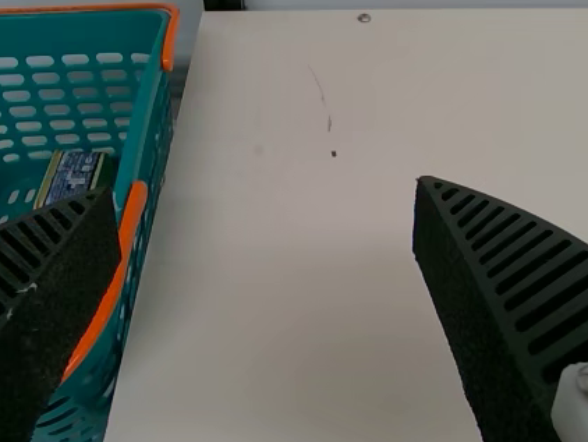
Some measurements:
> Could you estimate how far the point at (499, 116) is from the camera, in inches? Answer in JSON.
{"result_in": 18.0}
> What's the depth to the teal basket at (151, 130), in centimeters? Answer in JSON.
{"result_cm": 37.9}
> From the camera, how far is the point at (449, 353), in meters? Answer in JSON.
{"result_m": 0.318}
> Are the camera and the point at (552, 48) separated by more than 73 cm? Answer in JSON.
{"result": false}
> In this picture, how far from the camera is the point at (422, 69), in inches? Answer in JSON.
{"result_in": 19.7}
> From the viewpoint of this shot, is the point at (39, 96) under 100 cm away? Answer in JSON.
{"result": true}
